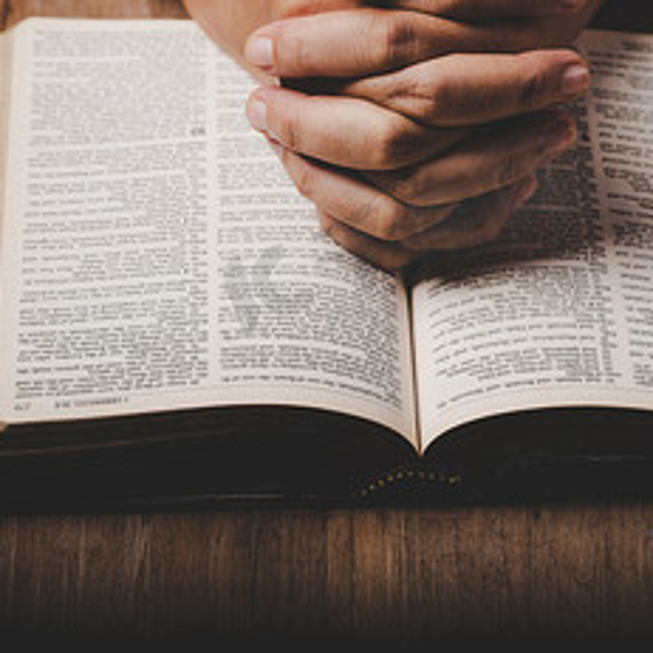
How far from the camera would you say the left page located at x=171, y=247 is? Report lengths in inches. Answer: Approx. 15.5 inches.
I want to know how far point x=575, y=190 is from the camera. Report lengths in inches. Answer: Approx. 16.4 inches.
Find the real distance, not the image one, between point x=230, y=224 and the book page located at x=645, y=258. Report lengths in inches. Answer: Approx. 4.9 inches.
What's the distance to the book page located at x=645, y=258 from the camera position? Report lengths in inches. Answer: Approx. 16.0 inches.
Work out how far the open book is from the camera's viewpoint. Report lengths in inches. Answer: Approx. 14.9 inches.
From where this photo was taken, how far away is point x=640, y=137? Report lengths in inches. Answer: Approx. 16.8 inches.
Is point x=340, y=391 nearer than 20 inches to the camera or not? Answer: Yes.
